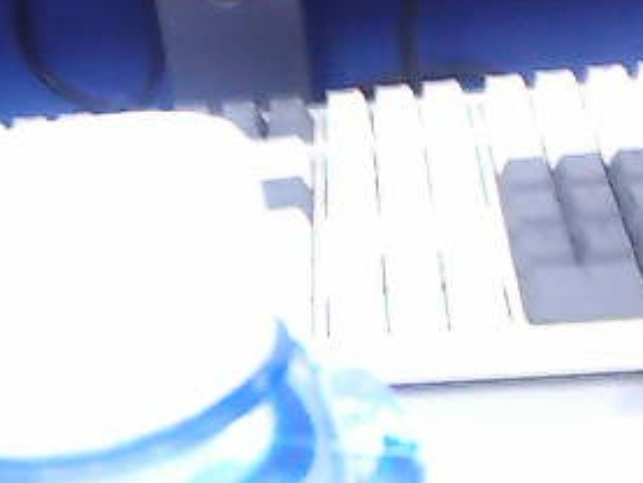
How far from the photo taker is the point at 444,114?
1.326 ft

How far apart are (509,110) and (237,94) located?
0.136m

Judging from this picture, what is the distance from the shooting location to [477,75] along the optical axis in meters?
0.505

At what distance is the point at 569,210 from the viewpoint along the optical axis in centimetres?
36.0

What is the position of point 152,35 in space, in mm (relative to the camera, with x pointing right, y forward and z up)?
(-80, 494, 98)

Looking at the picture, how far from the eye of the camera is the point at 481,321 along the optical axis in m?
0.330

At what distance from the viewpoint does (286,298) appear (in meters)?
0.343

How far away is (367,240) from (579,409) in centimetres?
8.6

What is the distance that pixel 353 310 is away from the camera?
13.29 inches

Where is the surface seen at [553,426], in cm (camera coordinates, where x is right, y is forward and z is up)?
(7.2, 33.5, -5.7)

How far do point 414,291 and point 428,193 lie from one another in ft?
0.159

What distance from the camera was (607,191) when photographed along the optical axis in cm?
36.3

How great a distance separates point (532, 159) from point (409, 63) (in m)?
0.120

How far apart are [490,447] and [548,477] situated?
0.79 inches

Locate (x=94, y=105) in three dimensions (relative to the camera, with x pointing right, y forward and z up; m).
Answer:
(-0.116, 0.529, 0.069)

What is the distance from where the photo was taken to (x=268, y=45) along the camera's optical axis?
1.529 feet

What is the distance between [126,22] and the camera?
0.506 metres
